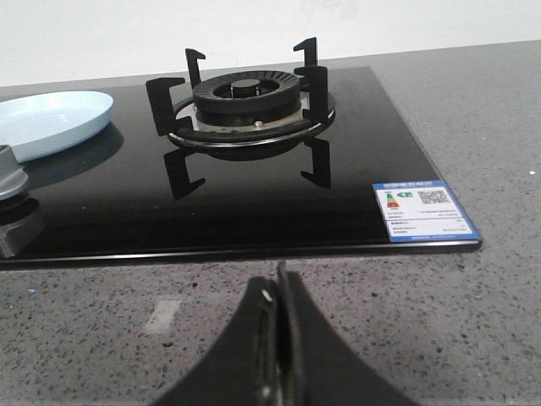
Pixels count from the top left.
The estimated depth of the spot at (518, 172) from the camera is 0.29 m.
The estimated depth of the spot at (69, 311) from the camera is 0.21 m.
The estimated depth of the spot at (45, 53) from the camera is 0.70 m.
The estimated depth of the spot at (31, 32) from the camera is 0.69 m.
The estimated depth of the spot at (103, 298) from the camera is 0.22 m.
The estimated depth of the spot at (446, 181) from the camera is 0.29 m.
